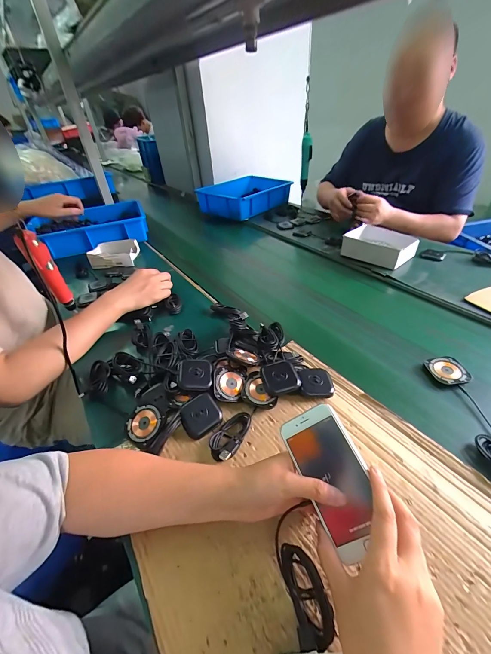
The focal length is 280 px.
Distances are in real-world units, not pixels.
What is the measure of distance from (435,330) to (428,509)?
14.94 inches

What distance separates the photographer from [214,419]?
427 mm

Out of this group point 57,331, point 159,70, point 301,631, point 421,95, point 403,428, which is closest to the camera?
point 301,631

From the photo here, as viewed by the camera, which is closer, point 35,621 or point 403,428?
point 35,621

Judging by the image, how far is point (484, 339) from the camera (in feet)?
1.799

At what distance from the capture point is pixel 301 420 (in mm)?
313

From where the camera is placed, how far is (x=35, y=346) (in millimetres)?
519

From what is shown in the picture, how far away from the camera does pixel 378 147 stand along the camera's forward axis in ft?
3.405

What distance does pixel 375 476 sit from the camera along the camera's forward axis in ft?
0.861

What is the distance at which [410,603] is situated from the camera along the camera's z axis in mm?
203

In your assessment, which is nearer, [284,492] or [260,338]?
[284,492]

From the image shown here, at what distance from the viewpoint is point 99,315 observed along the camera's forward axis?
59.6 centimetres

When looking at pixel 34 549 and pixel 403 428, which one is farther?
pixel 403 428

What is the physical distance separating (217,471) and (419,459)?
0.897 feet

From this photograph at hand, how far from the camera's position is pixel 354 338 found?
64.3 cm

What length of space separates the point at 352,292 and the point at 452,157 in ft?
2.149

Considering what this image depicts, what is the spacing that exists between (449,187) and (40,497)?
1.300m

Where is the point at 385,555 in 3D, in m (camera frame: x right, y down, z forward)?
(0.110, 0.179, 0.217)

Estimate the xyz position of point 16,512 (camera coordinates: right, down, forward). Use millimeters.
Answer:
(-216, 176, 262)

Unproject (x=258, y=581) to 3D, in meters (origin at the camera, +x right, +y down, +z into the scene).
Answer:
(0.014, 0.264, 0.287)

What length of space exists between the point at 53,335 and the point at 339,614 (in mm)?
584

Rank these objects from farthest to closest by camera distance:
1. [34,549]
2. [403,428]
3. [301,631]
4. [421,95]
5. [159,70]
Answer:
[159,70] → [421,95] → [403,428] → [34,549] → [301,631]

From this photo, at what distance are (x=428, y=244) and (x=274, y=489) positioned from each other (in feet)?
3.088
